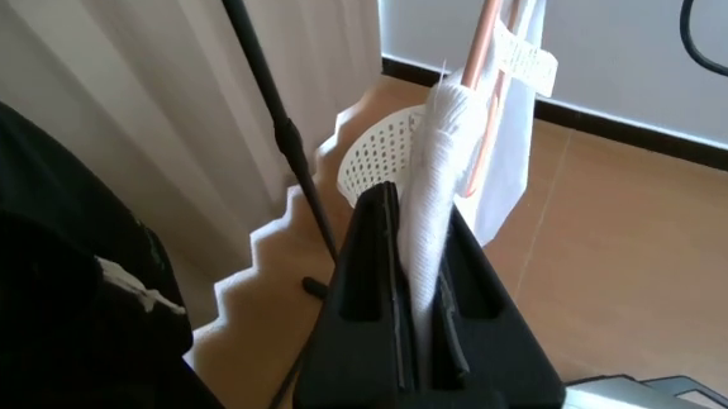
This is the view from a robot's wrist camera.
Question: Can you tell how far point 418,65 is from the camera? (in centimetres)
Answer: About 153.3 centimetres

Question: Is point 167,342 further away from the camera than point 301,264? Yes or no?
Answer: No

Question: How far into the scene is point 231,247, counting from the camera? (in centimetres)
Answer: About 117.3 centimetres

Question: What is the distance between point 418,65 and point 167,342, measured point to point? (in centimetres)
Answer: About 134.2 centimetres

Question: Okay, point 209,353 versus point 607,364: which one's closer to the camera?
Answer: Point 607,364

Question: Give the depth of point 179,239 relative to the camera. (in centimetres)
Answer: About 97.9 centimetres

